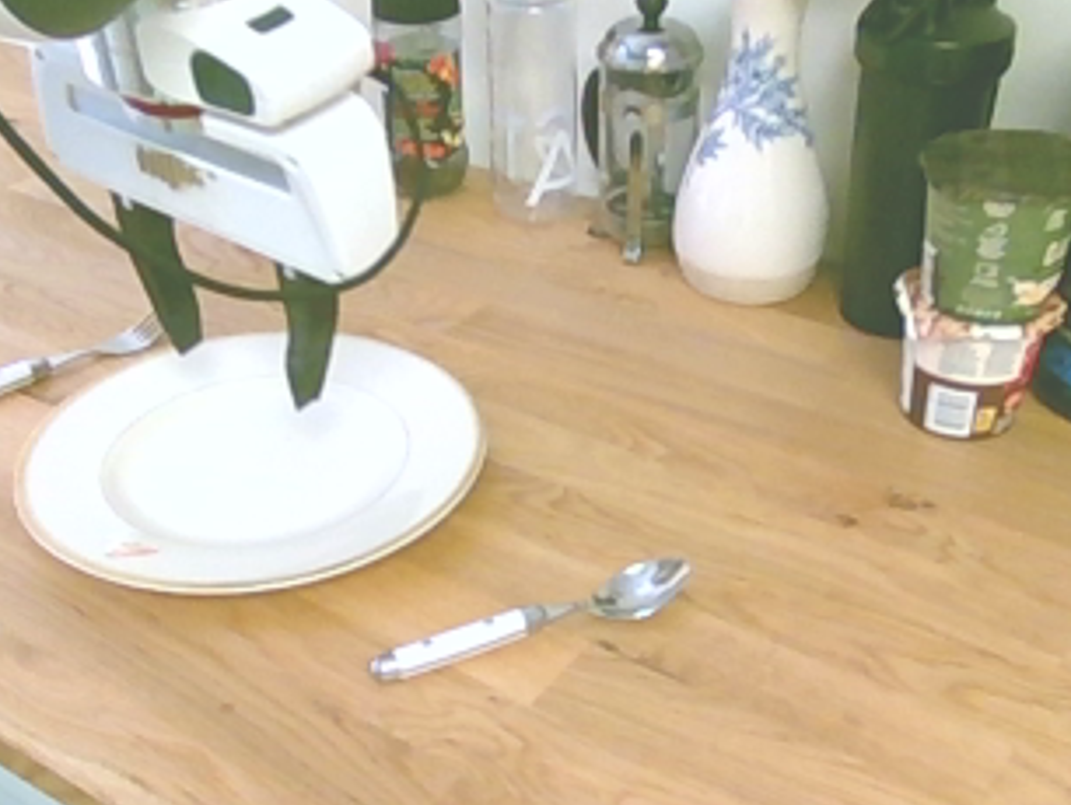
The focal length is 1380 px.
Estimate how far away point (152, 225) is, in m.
0.69
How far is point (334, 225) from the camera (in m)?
0.59
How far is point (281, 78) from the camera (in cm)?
55.2
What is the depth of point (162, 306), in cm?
72.3
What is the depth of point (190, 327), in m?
0.74
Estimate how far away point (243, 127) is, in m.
0.57
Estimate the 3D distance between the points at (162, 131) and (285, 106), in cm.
10.1
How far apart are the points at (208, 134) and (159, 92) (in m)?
0.04
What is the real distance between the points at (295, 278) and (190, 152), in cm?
7.1
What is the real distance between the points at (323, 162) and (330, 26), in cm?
5.8
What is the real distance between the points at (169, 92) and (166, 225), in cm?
13.3
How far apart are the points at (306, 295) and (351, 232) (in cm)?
6.3
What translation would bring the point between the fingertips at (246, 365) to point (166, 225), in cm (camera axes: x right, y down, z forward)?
-3.3, -6.6, -3.3
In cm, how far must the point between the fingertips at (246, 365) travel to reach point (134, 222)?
9.0
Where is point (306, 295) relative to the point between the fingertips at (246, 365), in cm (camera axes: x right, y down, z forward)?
4.6, -2.2, -7.7
